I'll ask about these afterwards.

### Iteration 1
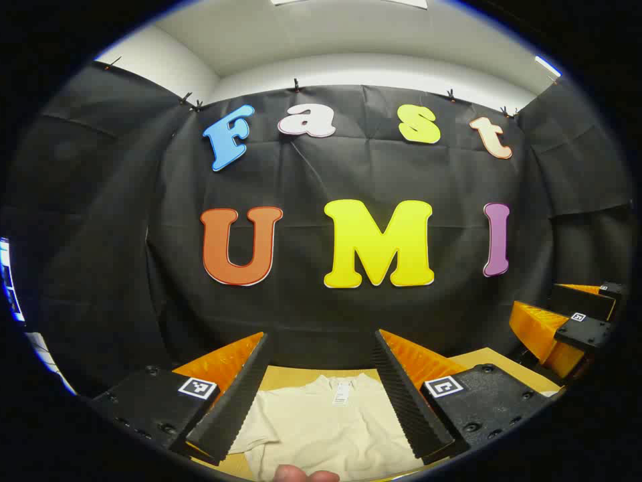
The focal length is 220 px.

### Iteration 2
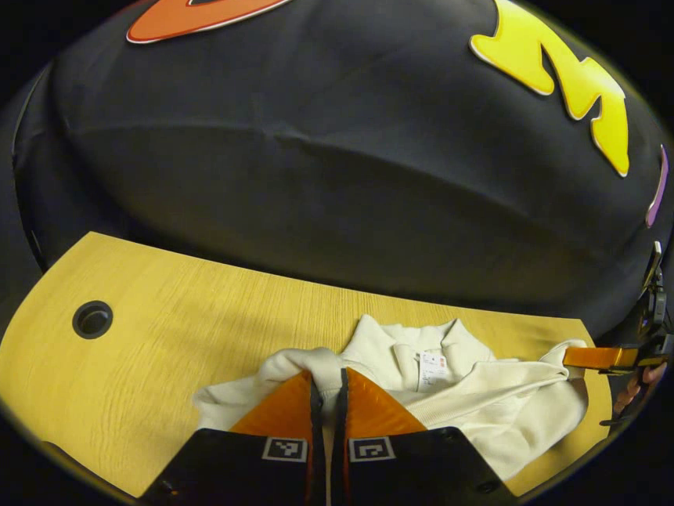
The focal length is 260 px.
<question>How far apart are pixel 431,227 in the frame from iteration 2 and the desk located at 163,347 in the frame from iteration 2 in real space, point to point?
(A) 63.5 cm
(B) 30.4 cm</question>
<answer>(B) 30.4 cm</answer>
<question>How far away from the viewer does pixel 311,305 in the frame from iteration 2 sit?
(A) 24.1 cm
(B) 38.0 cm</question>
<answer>(A) 24.1 cm</answer>
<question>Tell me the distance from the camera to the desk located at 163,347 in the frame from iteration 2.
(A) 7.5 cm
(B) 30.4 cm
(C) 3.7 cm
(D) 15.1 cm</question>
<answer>(D) 15.1 cm</answer>
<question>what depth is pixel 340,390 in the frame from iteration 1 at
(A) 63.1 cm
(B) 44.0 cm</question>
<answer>(B) 44.0 cm</answer>
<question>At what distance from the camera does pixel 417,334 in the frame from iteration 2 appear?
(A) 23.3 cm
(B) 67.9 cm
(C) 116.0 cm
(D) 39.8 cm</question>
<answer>(A) 23.3 cm</answer>
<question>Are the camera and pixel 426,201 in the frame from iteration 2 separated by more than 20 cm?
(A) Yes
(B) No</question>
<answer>(A) Yes</answer>
